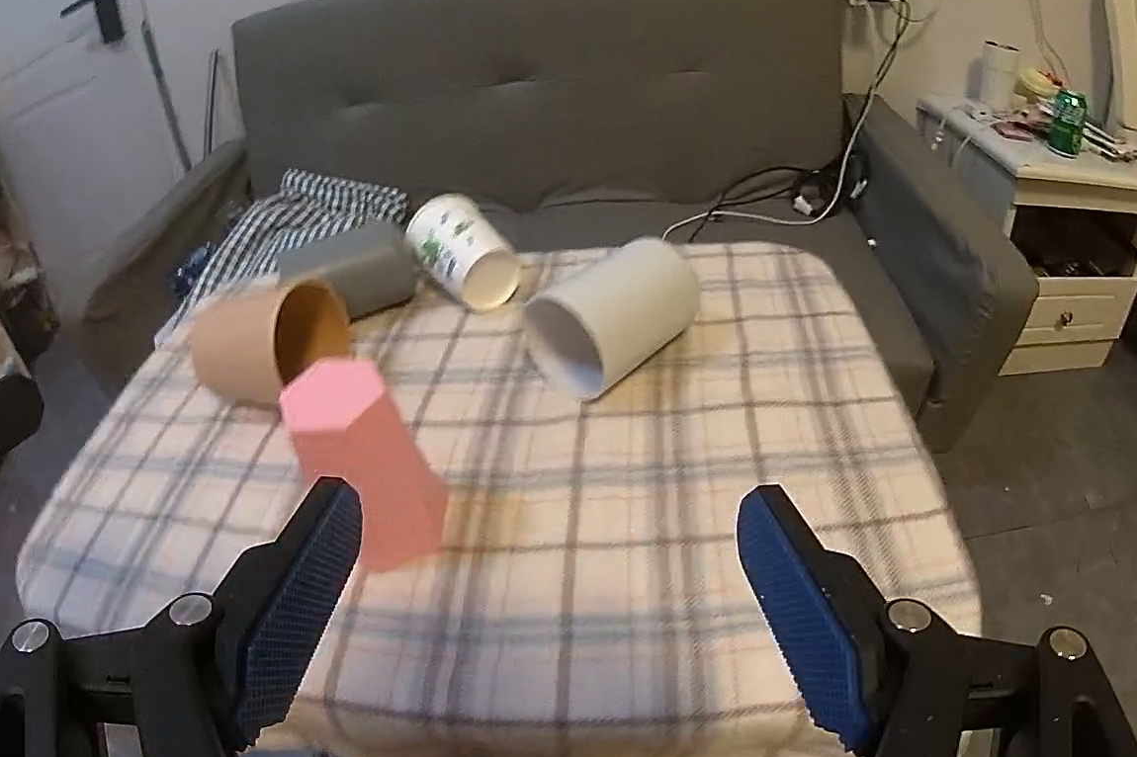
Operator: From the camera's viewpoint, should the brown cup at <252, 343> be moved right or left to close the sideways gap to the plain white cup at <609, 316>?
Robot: Right.
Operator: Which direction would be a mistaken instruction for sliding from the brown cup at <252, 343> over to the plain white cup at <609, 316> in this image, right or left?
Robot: Left.
